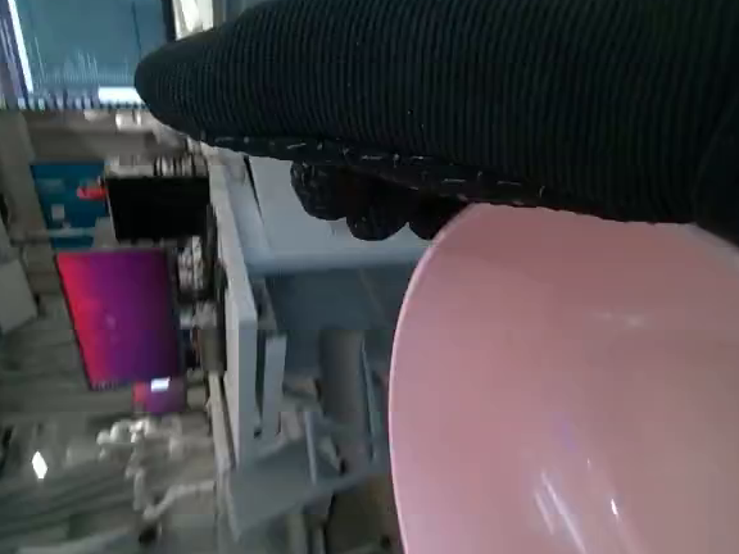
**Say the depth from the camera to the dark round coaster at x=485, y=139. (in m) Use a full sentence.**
The camera can't see the dark round coaster from here.

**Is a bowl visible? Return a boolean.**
true

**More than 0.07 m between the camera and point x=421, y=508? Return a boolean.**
true

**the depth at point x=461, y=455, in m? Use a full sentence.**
Point x=461, y=455 has a depth from the camera of 0.163 m.

